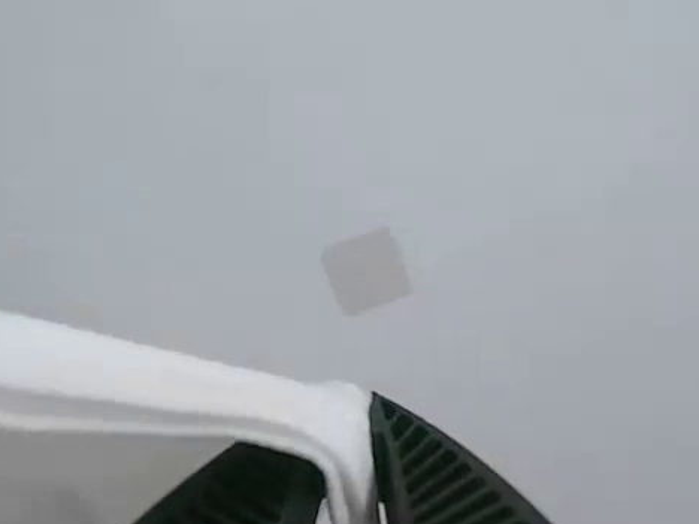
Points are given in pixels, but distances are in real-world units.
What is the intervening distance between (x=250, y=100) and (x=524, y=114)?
0.200m

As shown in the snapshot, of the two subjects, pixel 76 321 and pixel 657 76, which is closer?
pixel 657 76

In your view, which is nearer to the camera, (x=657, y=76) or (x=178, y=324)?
(x=657, y=76)

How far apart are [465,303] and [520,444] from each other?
117mm

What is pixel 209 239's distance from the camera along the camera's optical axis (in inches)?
20.85

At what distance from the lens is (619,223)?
47.4 centimetres

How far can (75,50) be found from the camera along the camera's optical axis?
0.520 meters

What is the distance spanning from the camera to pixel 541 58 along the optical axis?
18.58 inches

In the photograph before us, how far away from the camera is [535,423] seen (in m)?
0.497

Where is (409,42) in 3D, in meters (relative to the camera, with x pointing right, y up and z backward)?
(0.043, 0.156, -0.483)

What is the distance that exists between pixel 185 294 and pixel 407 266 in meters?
0.175

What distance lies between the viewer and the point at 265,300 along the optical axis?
528 mm

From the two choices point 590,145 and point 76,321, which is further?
point 76,321

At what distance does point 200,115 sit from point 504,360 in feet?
0.949

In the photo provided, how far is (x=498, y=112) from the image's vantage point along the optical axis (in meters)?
0.481

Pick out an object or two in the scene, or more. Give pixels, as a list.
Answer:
- white shirt (108, 370)

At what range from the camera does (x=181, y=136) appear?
51.7 cm

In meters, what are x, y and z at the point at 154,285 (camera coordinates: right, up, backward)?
(-0.151, -0.019, -0.538)
